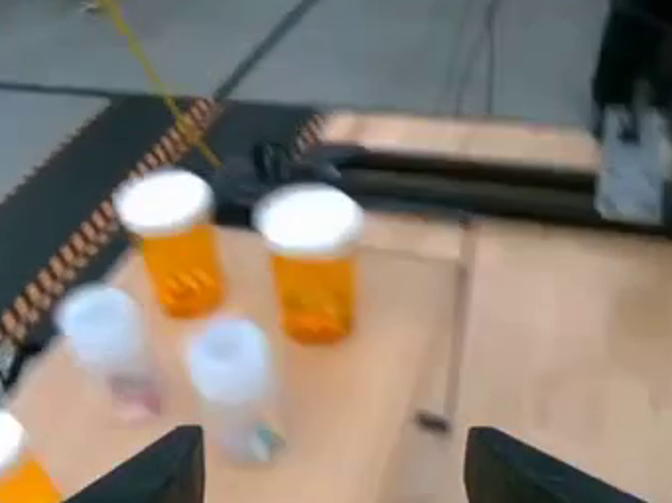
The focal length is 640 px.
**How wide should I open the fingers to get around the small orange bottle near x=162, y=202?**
I'd say 0.038 meters.

